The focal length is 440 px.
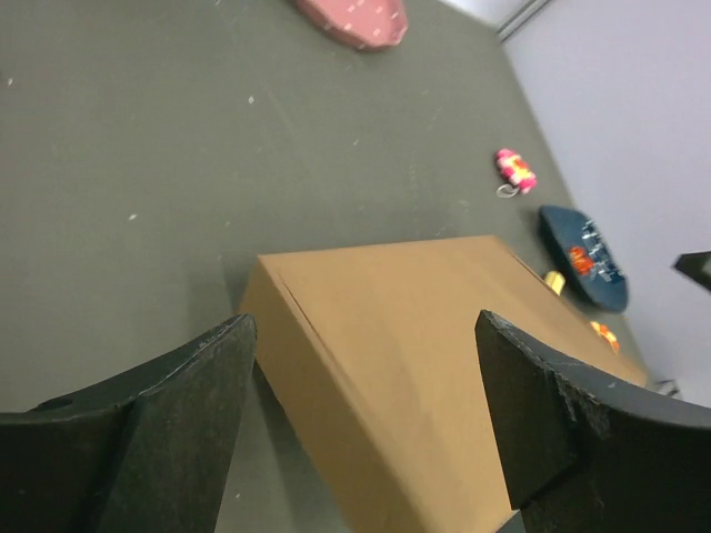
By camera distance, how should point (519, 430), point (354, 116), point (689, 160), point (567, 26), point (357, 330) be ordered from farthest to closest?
point (567, 26)
point (689, 160)
point (354, 116)
point (357, 330)
point (519, 430)

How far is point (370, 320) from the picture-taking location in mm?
254

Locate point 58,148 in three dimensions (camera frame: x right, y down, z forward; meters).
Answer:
(-0.187, -0.074, 0.265)

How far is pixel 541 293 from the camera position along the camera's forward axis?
1.257 feet

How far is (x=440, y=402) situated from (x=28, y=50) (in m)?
0.336

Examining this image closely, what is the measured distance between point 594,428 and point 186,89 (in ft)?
1.187

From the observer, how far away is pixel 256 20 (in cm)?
42.0

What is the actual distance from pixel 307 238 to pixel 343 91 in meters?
0.196

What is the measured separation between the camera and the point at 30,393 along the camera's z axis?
21.4 centimetres

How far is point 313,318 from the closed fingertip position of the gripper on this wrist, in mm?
91

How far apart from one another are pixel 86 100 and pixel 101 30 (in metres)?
0.067

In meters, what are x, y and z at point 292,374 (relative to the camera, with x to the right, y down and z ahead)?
(-0.038, 0.059, 0.240)

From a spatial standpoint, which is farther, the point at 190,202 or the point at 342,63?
the point at 342,63

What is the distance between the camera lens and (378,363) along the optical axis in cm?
23.4

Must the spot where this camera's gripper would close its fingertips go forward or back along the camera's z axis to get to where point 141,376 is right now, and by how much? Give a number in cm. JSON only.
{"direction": "back", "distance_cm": 5.8}

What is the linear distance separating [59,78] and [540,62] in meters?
0.825

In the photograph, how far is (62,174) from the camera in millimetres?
261

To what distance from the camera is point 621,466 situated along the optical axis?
6.4 cm

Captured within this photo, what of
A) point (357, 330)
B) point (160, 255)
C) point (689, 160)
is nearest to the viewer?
point (357, 330)

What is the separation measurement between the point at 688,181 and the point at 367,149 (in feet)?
1.803

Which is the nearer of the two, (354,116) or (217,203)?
(217,203)

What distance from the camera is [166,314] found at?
0.267 meters

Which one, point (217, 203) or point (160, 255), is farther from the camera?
point (217, 203)

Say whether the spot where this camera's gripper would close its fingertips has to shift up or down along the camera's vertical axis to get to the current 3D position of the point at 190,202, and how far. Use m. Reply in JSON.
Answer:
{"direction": "up", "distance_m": 0.065}

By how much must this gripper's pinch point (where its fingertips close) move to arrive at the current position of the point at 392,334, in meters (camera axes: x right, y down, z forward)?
(0.018, 0.020, 0.106)

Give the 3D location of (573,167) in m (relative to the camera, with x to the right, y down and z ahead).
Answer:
(0.393, -0.186, 0.797)

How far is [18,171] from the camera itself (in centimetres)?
24.7
